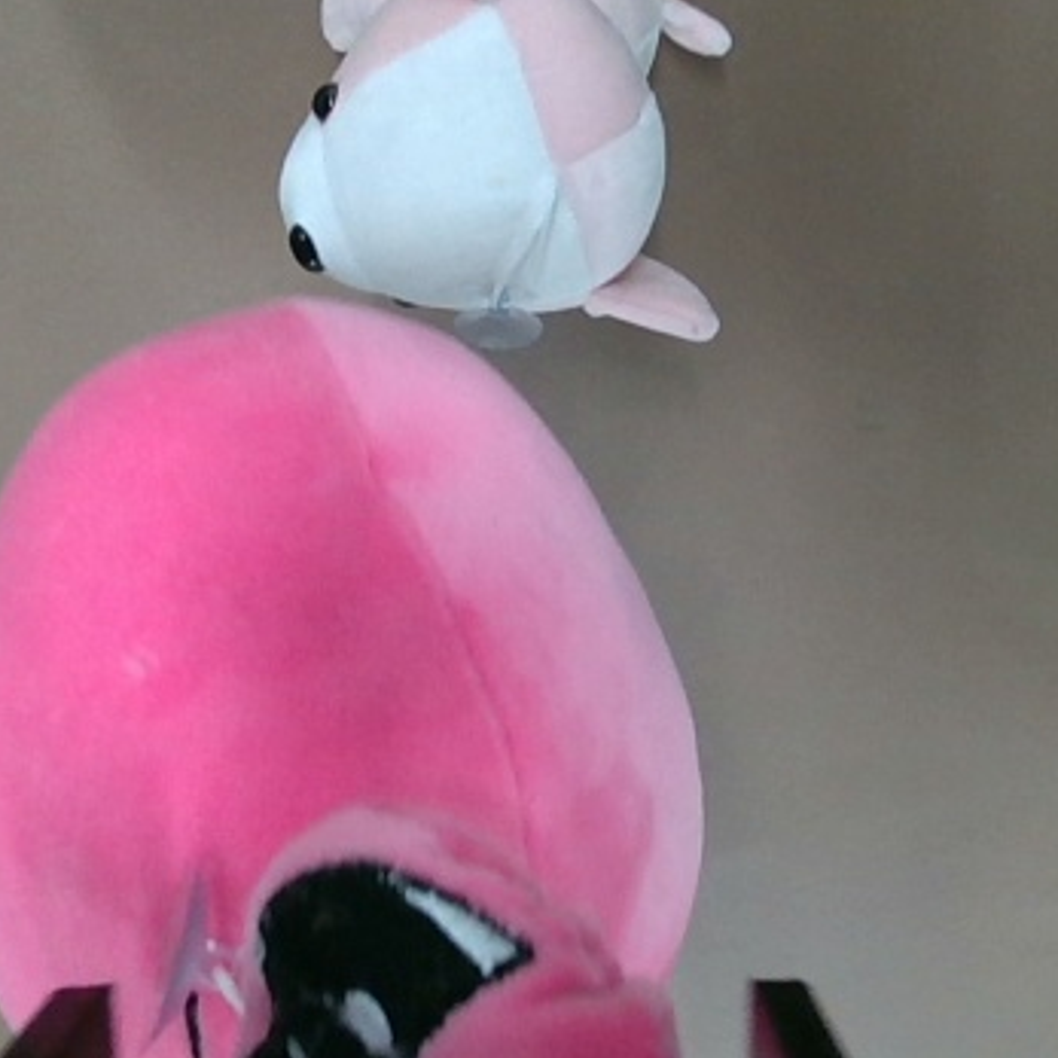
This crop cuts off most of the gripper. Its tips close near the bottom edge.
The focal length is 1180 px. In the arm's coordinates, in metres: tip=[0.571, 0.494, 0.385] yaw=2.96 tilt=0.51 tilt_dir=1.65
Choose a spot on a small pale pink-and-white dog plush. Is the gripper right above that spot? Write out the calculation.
Small pale pink-and-white dog plush: pixel (486, 135)
Going straight down, the gripper lands at: (334, 195)
Offset right in the image ≈ 0.040 m
Offset up in the image ≈ 0.060 m
Image right, in the arm's axes = (cos(yaw), sin(yaw)) = (cos(2.96), sin(2.96)) = (-0.984, 0.181)
Image up, in the arm's axes = (-sin(yaw), cos(yaw)) = (-0.181, -0.984)
Move = offset right · image right + offset up · image up = 0.040 · (-0.984, 0.181) + 0.060 · (-0.181, -0.984) = (-0.050, -0.052) m
New position = tip + move = (0.571, 0.494) + (-0.050, -0.052) = (0.521, 0.442) m
Length of the move = √((-0.050)² + (-0.052)²) = 0.072 m
Lined up (within 0.02 m)? 0.072 ≥ 0.02, so no
